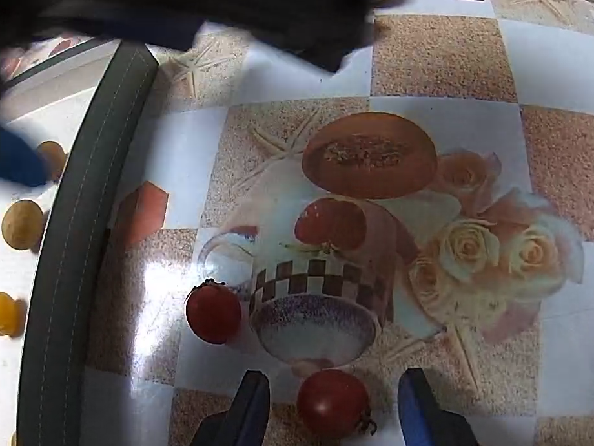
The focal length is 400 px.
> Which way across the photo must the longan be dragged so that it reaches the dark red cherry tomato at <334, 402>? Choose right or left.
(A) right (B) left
A
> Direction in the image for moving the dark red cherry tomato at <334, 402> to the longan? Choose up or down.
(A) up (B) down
A
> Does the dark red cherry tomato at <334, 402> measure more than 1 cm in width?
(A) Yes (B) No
A
